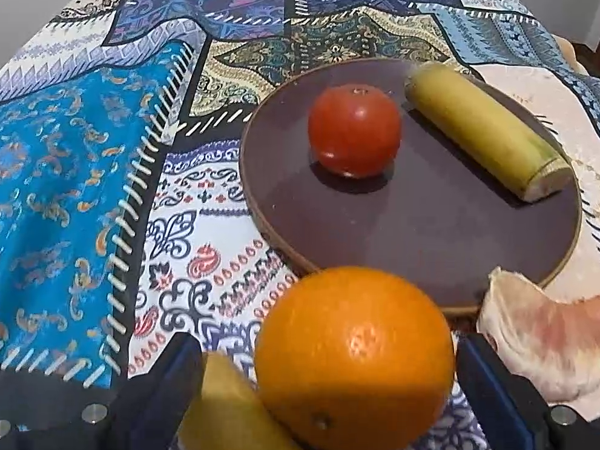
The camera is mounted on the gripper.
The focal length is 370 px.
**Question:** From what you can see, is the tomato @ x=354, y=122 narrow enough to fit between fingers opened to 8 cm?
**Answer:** yes

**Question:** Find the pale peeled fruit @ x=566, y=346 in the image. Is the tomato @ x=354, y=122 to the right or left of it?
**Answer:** left

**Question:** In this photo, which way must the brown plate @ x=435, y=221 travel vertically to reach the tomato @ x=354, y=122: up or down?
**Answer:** up

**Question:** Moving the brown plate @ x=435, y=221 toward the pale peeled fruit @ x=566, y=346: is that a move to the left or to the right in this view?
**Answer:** right

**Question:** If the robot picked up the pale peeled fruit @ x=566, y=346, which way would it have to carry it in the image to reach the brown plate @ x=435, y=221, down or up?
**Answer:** up

